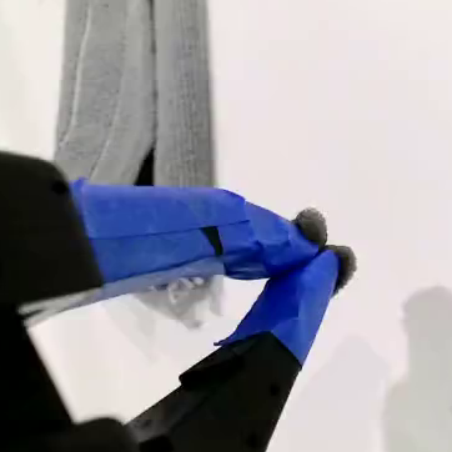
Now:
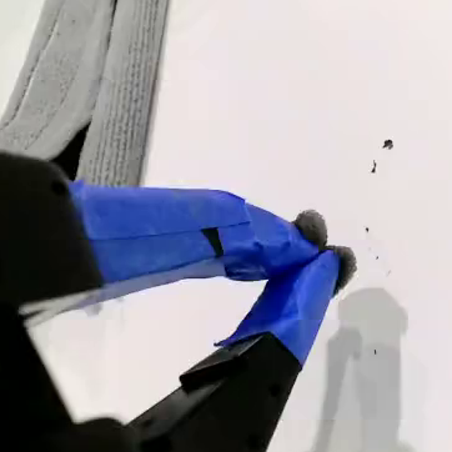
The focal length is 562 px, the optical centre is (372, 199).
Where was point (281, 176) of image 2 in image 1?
[369, 188]
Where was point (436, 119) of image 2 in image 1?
out of view
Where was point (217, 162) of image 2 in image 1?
[295, 175]
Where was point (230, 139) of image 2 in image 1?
[303, 150]
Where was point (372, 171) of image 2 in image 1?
out of view
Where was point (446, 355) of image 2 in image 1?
out of view
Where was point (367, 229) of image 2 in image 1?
out of view
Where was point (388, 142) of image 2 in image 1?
out of view
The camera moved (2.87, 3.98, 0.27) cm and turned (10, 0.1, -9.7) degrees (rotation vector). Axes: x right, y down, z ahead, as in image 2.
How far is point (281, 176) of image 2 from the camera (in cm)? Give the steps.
Match in image 1: (369, 188)
Lens distortion: small
Without the rotation = (369, 188) rotated by (-10, -0.1, 9.7) degrees = (362, 286)
Parallax in y = 286 - 176 = 110 px
Pixels from centre = 286 - 199 = 87 px
Depth = (focal length * move down - pixels from centre * move ahead) / parallax = (562 * 3.98 - 87 * 0.27) / 110 = (2236.76 - 23.49) / 110 = 2213.27 / 110 = 20.1 cm
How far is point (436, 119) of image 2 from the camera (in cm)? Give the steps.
Match in image 1: out of view, so can't triangulate
Estimated depth ~ 16.9 cm
